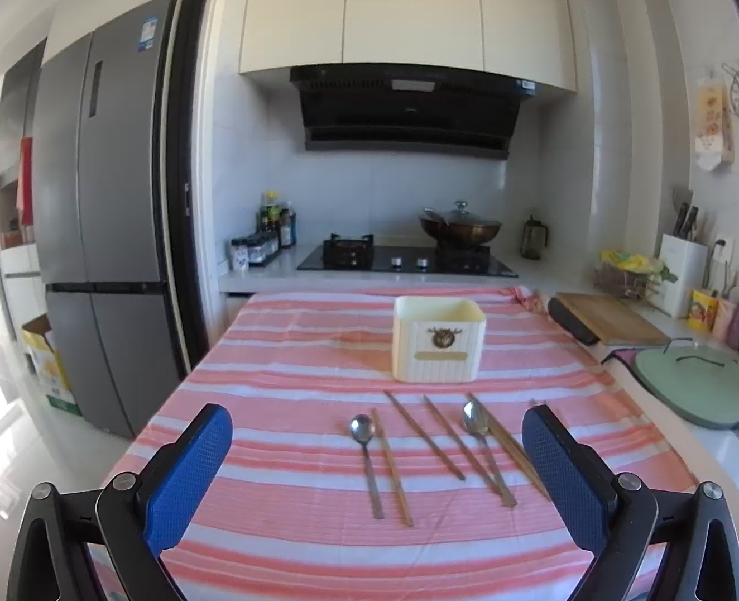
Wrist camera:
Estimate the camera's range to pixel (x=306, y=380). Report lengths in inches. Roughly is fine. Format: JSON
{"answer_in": 24}
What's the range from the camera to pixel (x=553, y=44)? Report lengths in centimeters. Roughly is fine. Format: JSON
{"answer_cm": 90}
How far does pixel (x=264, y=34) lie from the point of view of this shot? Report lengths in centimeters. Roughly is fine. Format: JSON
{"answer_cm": 94}
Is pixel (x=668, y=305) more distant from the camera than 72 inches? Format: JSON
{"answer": false}
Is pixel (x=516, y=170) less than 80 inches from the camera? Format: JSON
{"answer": true}
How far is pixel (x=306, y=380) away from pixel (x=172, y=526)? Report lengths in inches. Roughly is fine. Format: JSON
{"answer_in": 22}
